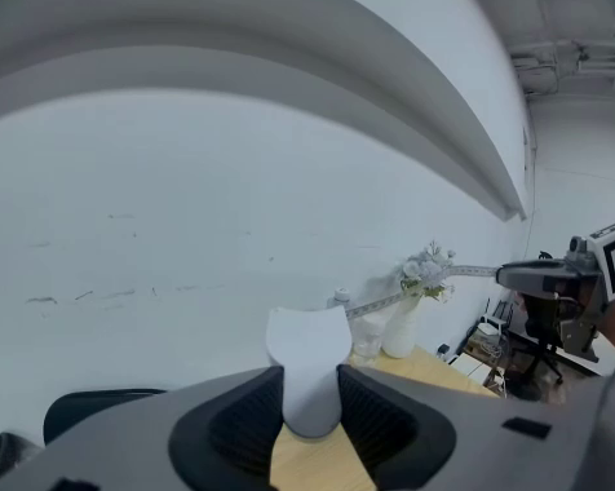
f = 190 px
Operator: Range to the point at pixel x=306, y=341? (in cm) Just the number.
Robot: 10.7
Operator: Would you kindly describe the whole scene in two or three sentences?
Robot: A wide-angle camera looks past a gripper toward a wooden table set against a plain wall with a few scuff marks. A vase of pale flowers and a clear glass stand on the table, and a measuring tape stretches across in front of them toward a device on the right. In the background on the right, there is an office chair and some clutter on the floor.
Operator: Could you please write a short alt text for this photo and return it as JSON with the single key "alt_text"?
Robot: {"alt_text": "Wide-angle view past a gripper toward a wooden table by a white wall, with a vase of flowers and a stretched measuring tape."}
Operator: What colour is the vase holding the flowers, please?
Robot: The vase is white.
